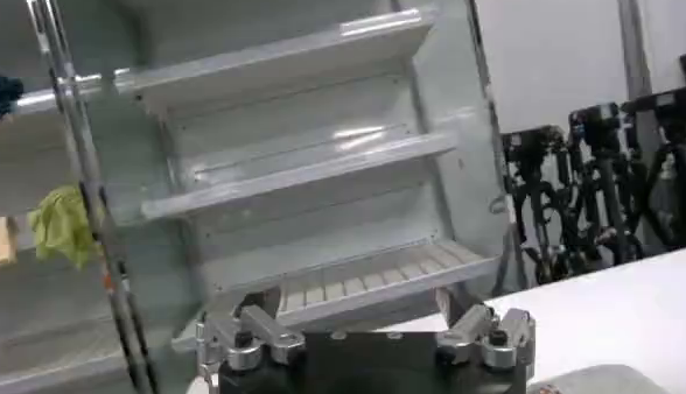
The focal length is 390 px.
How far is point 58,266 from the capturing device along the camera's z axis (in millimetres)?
1325

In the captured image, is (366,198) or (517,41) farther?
(517,41)

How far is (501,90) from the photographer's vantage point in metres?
1.656

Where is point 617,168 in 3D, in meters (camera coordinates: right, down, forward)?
(0.914, -0.095, 1.288)

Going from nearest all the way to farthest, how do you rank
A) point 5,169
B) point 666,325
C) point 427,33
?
point 666,325
point 427,33
point 5,169

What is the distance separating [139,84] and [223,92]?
302 mm

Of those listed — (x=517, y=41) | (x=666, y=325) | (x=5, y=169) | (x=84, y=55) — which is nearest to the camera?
(x=666, y=325)

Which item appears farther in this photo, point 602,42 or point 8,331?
point 602,42

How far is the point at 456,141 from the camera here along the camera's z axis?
1080 millimetres

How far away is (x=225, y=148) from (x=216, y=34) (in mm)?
413

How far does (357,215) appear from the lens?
1.417 meters

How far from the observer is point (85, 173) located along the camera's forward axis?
0.858 meters

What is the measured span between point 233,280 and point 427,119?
899mm

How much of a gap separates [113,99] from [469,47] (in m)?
0.933

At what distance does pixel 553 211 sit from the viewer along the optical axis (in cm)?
118.8

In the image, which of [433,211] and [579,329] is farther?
[433,211]

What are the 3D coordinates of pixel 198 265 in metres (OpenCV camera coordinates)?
(-0.514, 0.244, 1.357)

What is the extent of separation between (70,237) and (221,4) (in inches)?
36.88

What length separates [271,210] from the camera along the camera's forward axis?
138.5cm

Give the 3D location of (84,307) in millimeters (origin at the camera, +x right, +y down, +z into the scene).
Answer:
(-923, 394, 1341)

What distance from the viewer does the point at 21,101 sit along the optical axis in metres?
0.973

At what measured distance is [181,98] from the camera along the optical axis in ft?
3.969

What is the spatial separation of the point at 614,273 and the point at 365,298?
0.572 meters
